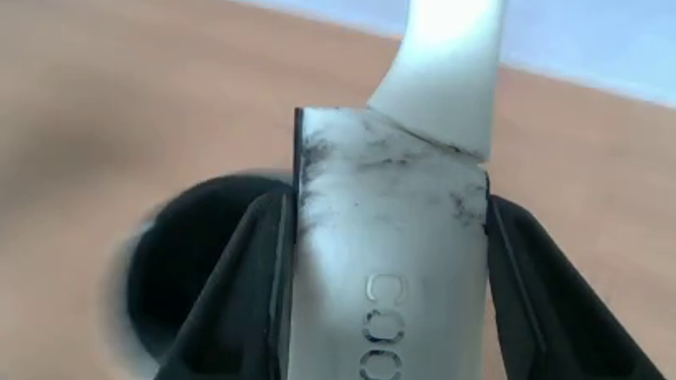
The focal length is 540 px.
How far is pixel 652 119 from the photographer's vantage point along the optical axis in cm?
59.2

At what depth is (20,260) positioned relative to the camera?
57.2 cm

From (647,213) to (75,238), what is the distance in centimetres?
60.3

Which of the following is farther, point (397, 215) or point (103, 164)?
point (103, 164)

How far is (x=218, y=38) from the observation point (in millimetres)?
780

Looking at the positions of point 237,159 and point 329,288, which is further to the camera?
point 237,159

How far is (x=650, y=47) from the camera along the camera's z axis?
1.837 ft

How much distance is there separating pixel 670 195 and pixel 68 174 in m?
0.678

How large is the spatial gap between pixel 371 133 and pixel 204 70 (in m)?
0.682

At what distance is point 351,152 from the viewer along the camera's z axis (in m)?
0.129

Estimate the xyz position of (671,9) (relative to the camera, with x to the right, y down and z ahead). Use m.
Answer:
(0.323, -0.175, 0.523)

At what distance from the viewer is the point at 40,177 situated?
2.148 ft

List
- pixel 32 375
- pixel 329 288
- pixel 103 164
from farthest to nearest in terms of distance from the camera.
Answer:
pixel 103 164 > pixel 32 375 > pixel 329 288

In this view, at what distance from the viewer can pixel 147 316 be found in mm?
299

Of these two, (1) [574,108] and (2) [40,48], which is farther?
(2) [40,48]

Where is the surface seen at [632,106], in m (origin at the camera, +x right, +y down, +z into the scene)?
(0.329, -0.093, 0.601)

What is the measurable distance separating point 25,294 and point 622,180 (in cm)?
62.7

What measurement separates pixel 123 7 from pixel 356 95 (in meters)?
0.421

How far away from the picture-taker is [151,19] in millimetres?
825

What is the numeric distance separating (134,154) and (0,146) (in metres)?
0.187

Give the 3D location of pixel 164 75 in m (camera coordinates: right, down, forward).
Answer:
(-0.243, -0.160, 0.773)

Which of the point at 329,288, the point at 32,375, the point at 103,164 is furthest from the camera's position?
the point at 103,164

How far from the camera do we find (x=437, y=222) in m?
0.125
